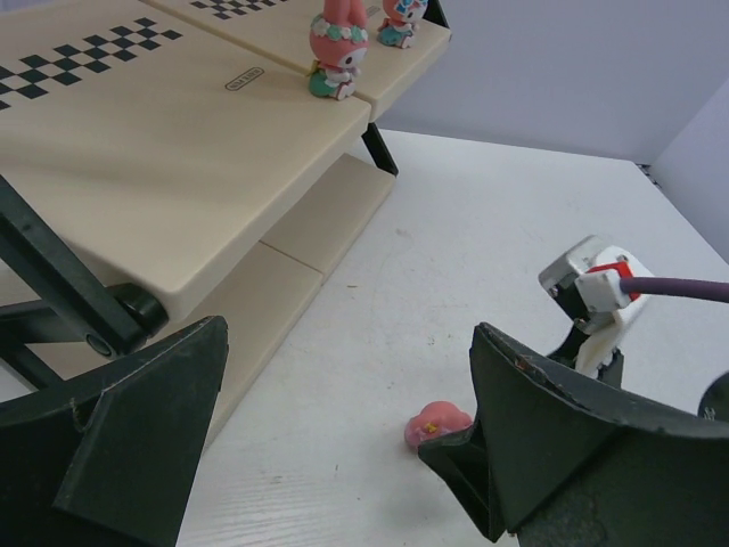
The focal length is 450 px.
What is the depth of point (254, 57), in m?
0.352
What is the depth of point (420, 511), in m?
0.383
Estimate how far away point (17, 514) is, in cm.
6.3
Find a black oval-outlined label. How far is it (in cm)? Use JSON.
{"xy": [242, 80], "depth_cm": 32.5}
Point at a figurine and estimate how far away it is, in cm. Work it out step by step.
Location: (337, 37)
Edges: (312, 49), (366, 50)
Size in pixels = sqrt((366 - 312)^2 + (50 - 49)^2) = 54 px
Actual size ≈ 3.8 cm
Distance from the camera = focal length * actual size / size in pixels = 450 * 3.8 / 54 = 31.7 cm
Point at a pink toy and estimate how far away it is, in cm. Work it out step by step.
Location: (441, 418)
Edges: (405, 433), (461, 410)
Size in pixels = sqrt((461 - 405)^2 + (433 - 410)^2) = 61 px
Actual size ≈ 5.4 cm
Distance from the camera = focal length * actual size / size in pixels = 450 * 5.4 / 61 = 39.8 cm
